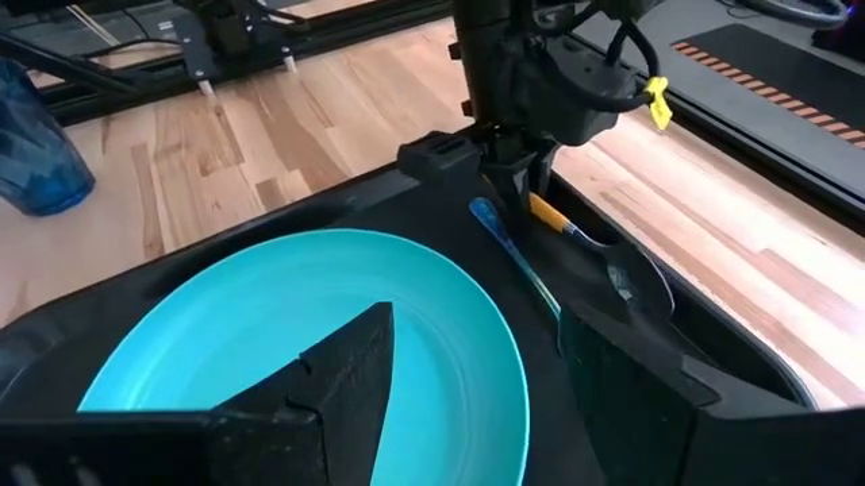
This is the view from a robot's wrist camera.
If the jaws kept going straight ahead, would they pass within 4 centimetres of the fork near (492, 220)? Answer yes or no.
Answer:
no
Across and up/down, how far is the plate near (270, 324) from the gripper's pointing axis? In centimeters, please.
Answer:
left by 13.2; down by 10.8
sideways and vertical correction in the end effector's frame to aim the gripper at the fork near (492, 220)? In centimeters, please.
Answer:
right by 3.3; down by 5.7
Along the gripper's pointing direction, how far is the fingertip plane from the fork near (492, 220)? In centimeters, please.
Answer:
26.0
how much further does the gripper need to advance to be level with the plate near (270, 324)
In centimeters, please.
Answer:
17.5
